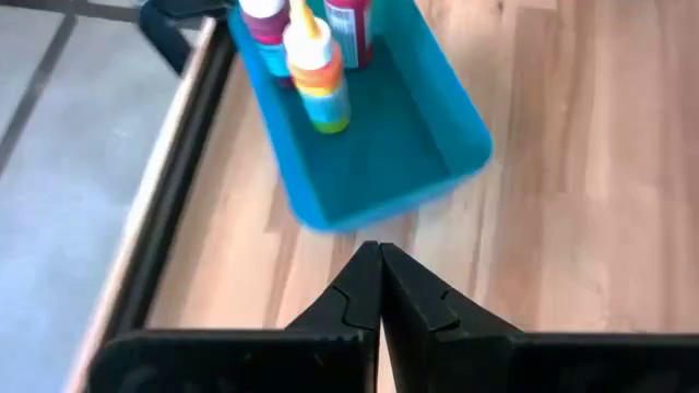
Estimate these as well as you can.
Query: Less than 6 in from the camera: is that where the table @ x=437, y=246 is?
Result: no
Query: What's the straight distance from the table @ x=437, y=246 over to the spot at x=453, y=58 (inches)?
Result: 6.5
Query: Nearer to camera: the spot at x=86, y=62, or the spot at x=139, y=314?
Result: spot at x=139, y=314
Query: 2 in — is the spot at x=403, y=341 closer than that to the camera?
Result: no
Query: Need depth of the spot at x=505, y=116 from the camera. In inches, please.
Result: 11.3
Query: Please report the distance between the lens and the spot at x=275, y=80. In inches, please.
Result: 11.7
Query: From the camera's point of view, is the spot at x=656, y=140 more than 6 in away?
Result: yes
